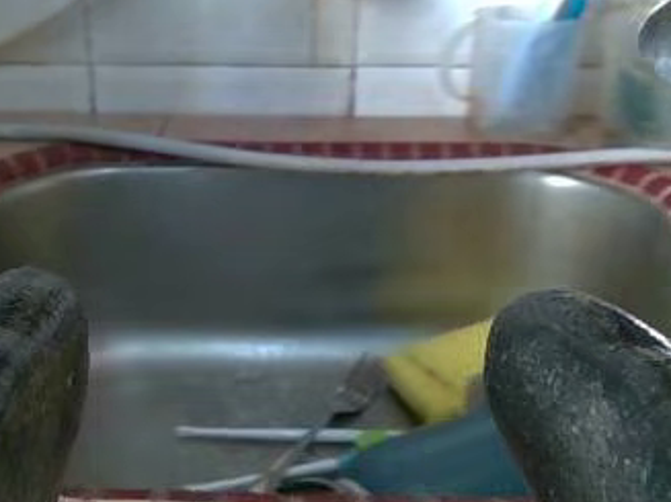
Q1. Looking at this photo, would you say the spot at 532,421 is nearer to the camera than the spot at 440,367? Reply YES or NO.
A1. YES.

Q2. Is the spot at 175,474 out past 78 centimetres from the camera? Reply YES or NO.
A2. NO.

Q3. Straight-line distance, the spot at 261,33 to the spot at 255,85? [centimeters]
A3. Close to 3.7 centimetres.

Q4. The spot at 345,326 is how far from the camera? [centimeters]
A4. It's roughly 58.2 centimetres from the lens.

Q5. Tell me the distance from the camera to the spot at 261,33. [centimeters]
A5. I'd estimate 58.2 centimetres.

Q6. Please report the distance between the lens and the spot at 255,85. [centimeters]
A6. The depth is 59.6 centimetres.

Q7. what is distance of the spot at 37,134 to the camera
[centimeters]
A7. The camera is 52.6 centimetres from the spot at 37,134.

